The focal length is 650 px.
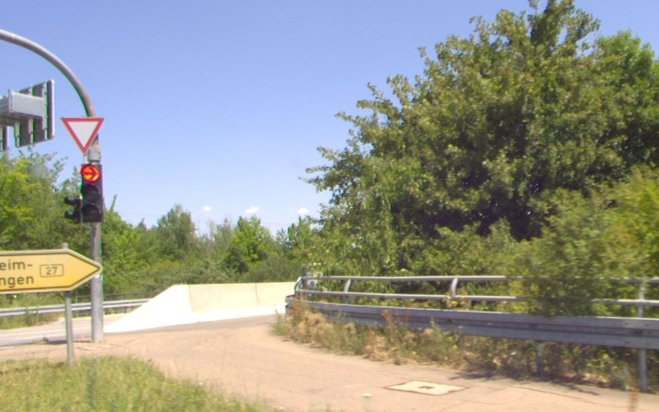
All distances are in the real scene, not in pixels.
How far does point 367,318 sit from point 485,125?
406 cm

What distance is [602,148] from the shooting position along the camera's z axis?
471 inches

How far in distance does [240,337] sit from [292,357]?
326 cm

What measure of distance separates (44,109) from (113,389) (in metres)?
20.7

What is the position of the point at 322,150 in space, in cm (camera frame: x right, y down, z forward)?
(-9, -121, 1534)

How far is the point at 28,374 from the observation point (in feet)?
25.8

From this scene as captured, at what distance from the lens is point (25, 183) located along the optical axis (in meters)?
37.7

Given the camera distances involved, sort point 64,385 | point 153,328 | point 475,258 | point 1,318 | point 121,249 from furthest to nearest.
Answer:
1. point 121,249
2. point 1,318
3. point 153,328
4. point 475,258
5. point 64,385

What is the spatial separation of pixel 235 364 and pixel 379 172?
5.54 meters

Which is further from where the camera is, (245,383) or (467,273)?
(467,273)

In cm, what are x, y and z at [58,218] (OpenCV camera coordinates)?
(-1520, 84, 4071)

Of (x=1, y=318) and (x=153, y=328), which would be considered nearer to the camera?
(x=153, y=328)

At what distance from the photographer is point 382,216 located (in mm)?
13582

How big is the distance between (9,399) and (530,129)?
8.57 m

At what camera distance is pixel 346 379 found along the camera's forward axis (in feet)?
25.0

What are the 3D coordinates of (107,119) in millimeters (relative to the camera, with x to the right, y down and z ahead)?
(-4444, -1662, 14559)

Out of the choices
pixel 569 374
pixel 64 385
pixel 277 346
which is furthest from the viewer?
pixel 277 346

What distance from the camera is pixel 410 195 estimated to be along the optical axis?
12514 millimetres

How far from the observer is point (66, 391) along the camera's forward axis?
636cm

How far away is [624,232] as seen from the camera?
7.33m

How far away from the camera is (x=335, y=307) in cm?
1056

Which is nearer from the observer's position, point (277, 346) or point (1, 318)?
point (277, 346)

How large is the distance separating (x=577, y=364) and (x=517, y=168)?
15.5 ft
